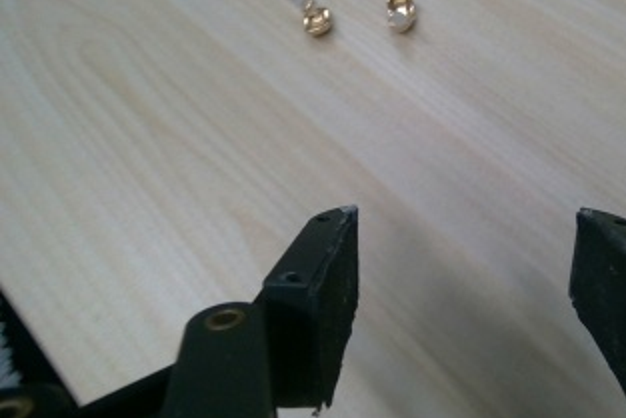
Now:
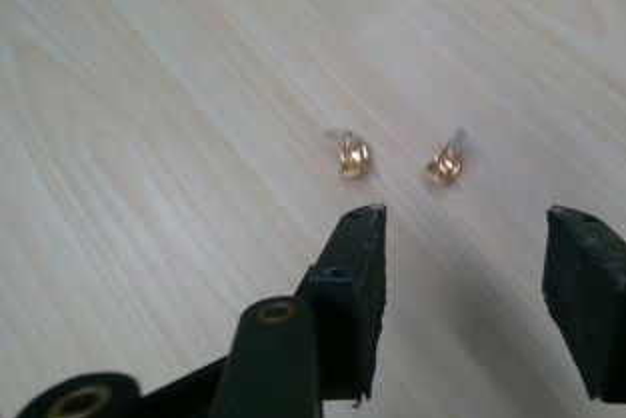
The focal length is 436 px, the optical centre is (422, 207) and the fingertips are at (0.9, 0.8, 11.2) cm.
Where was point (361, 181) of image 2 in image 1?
[325, 41]
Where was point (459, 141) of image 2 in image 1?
out of view
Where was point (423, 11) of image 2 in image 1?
out of view
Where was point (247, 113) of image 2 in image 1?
[218, 4]
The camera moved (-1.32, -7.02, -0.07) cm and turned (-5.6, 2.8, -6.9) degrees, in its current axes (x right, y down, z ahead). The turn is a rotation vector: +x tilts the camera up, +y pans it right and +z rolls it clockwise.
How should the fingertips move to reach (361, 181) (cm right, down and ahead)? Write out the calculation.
In image 1: (325, 41)
Lens distortion: small
With the camera's turn undone = (325, 41) rotated by (5.6, -2.8, 6.9) degrees = (322, -25)
Disparity in y = -25 - 181 = -206 px
Pixels from centre = -25 - 207 = -232 px
Depth = (focal length · move down - pixels from centre · move ahead) / disparity = (436 · (-7.02) - (-232) · (-0.07)) / (-206) = (-3060.72 - 16.24) / (-206) = -3076.96 / (-206) = 14.9 cm
Right of the camera = (x - centre x) · depth / focal length = (361 - 422) · 14.9 / 436 = -2.1 cm
Down from the camera = (y - centre y) · depth / focal length = (181 - 207) · 14.9 / 436 = -0.9 cm
Offset = (right, down, depth) - fingertips = (-2.1, -0.9, 14.9) - (0.9, 0.8, 11.2) = (-3.0, -1.7, 3.7) cm
If I closed now, would that point be between the fingertips? no
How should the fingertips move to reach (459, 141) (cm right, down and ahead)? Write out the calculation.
In image 1: out of view, so can't triangulate
Depth by eye ≈ 15.3 cm
Right of the camera = (x - centre x) · depth / focal length = (459 - 422) · 15.3 / 436 = 1.3 cm
Down from the camera = (y - centre y) · depth / focal length = (141 - 207) · 15.3 / 436 = -2.3 cm
Offset = (right, down, depth) - fingertips = (1.3, -2.3, 15.3) - (0.9, 0.8, 11.2) = (0.4, -3.1, 4.1) cm
If I closed now, would that point be between the fingertips? no
